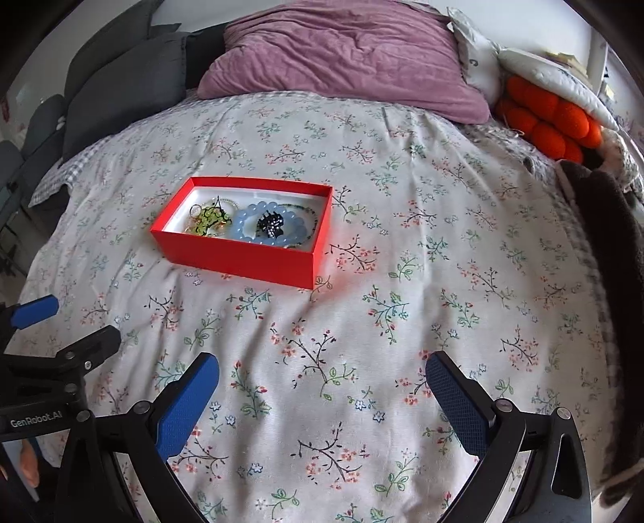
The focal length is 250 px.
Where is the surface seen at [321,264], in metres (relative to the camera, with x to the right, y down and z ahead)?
(-0.002, -0.020, 0.260)

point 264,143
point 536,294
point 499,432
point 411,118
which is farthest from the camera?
point 411,118

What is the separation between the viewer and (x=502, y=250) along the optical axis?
0.27m

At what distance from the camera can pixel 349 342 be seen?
0.21 meters

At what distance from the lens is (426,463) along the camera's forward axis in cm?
14.8

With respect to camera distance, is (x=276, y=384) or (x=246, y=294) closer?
(x=276, y=384)

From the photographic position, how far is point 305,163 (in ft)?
1.12

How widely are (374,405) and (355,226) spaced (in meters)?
0.20

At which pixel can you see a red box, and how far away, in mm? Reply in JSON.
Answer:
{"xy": [242, 254], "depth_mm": 214}

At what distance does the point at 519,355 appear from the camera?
7.47 inches

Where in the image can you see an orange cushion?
[548, 117]

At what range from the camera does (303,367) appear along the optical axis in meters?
0.20

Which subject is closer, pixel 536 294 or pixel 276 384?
pixel 276 384

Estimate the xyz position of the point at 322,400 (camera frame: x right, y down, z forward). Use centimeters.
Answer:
(0.0, 9.4, 18.3)

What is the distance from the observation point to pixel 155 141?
378 millimetres

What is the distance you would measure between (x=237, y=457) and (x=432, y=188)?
0.40 meters

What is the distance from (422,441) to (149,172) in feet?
1.83

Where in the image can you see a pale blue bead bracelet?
(242, 225)

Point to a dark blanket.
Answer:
(616,250)

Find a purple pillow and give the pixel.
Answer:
(342, 52)

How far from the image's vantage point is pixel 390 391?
189 millimetres

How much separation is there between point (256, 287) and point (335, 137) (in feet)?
0.95
